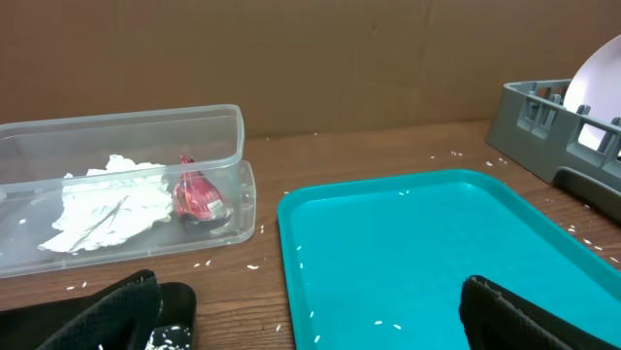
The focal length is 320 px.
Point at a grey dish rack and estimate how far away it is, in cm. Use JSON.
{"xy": [536, 129], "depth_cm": 47.4}
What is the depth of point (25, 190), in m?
0.278
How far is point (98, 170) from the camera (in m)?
0.449
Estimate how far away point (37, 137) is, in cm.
41.9
